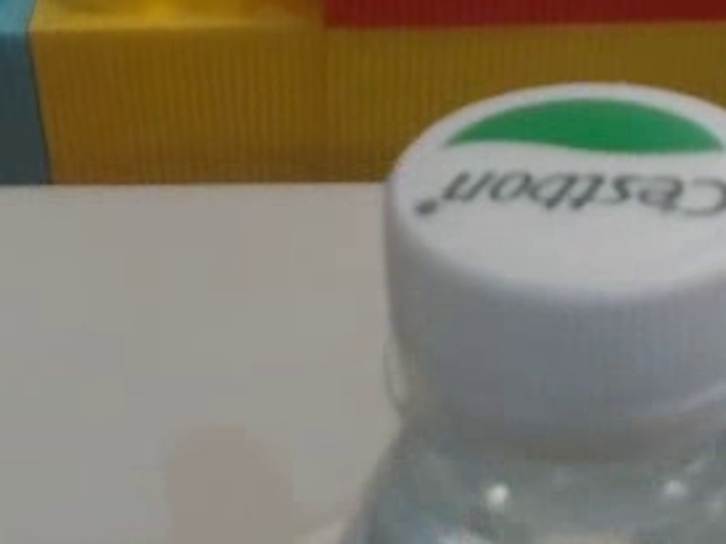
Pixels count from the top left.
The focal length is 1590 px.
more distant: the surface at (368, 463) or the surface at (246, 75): the surface at (246, 75)
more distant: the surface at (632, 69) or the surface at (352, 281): the surface at (632, 69)
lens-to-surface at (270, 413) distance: 18.1 in
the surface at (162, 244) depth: 20.3 in
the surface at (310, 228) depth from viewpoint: 20.6 in
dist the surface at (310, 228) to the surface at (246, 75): 12.0 in
